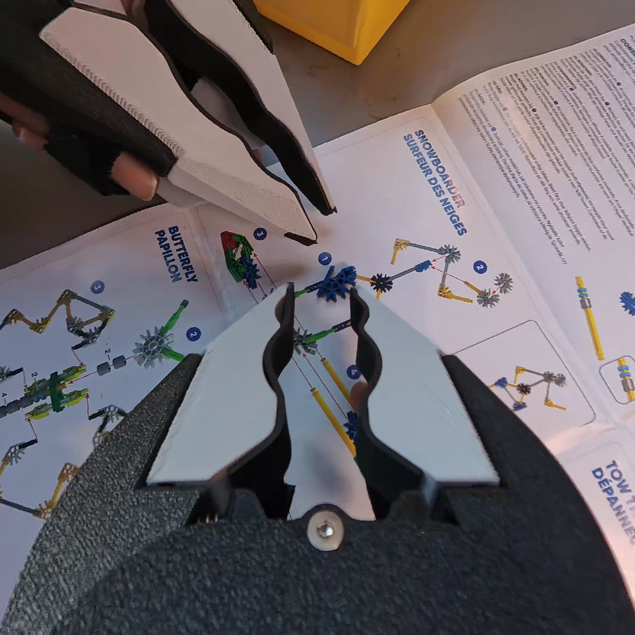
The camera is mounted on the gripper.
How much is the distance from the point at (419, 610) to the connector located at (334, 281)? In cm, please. Just about 13 cm.
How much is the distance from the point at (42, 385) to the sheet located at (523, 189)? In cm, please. Just about 26 cm.
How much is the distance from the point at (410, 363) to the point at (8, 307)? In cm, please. Just about 20 cm.
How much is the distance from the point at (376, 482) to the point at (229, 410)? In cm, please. Just about 4 cm.
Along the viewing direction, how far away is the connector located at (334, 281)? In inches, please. About 6 in from the camera.
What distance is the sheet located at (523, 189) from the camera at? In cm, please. 17 cm or so.
